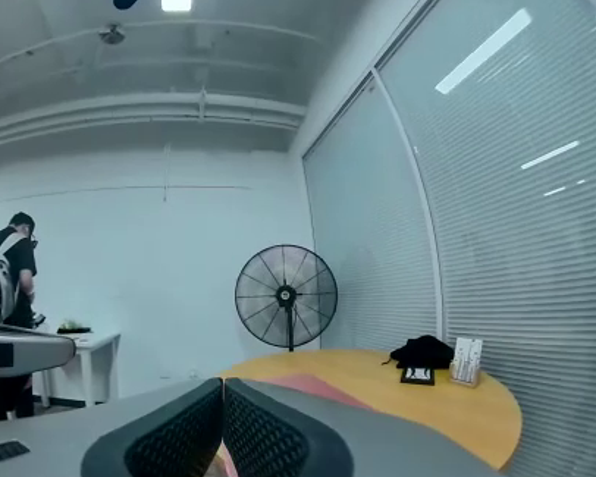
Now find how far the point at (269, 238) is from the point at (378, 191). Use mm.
1051mm
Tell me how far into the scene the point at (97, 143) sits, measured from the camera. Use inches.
63.2in
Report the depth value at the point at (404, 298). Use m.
1.155m
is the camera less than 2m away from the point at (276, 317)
yes
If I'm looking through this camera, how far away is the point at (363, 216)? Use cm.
147.9cm
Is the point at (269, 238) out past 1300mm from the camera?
yes
